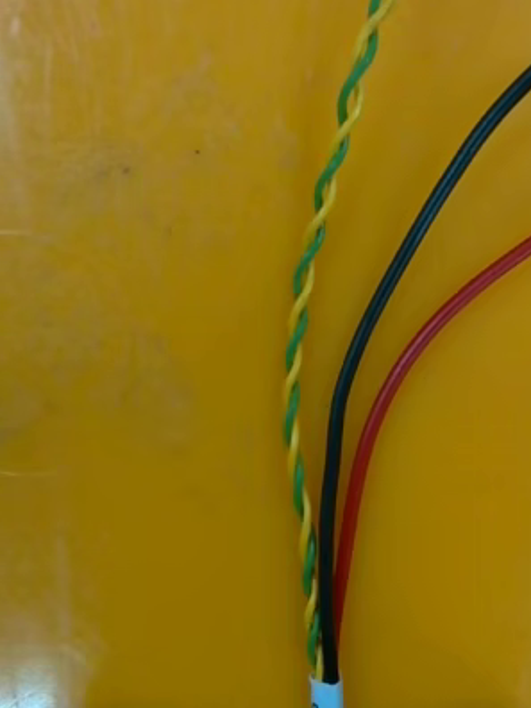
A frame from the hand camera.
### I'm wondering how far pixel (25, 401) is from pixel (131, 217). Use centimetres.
The distance is about 3 cm.

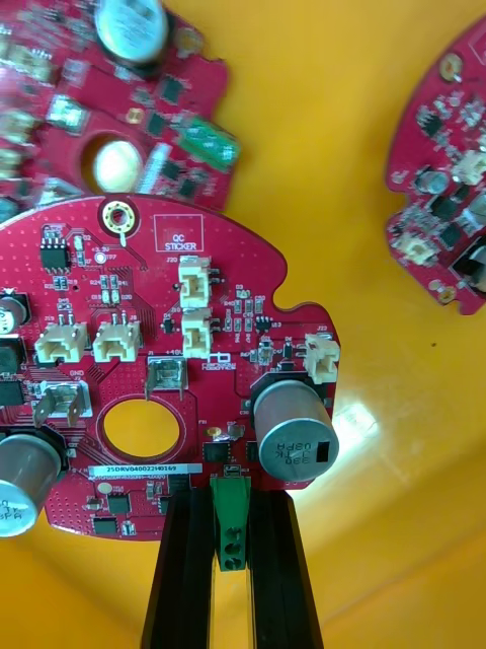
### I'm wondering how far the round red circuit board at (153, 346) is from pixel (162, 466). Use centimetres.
The distance is about 4 cm.

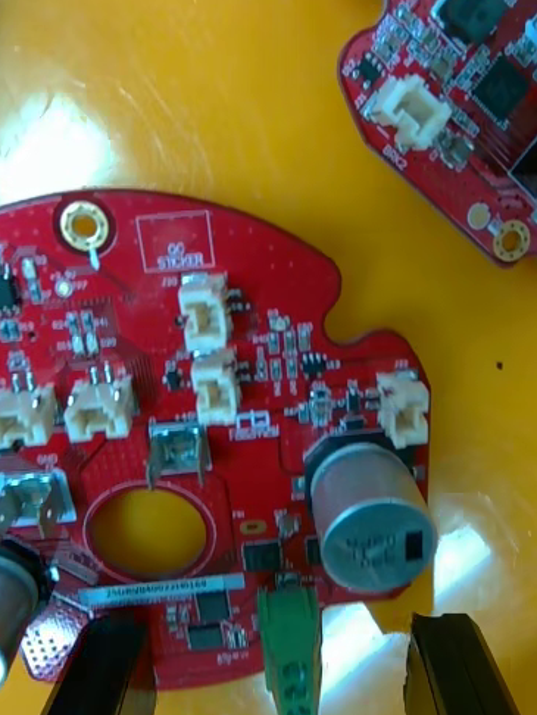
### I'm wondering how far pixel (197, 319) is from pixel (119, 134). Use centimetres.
The distance is about 3 cm.

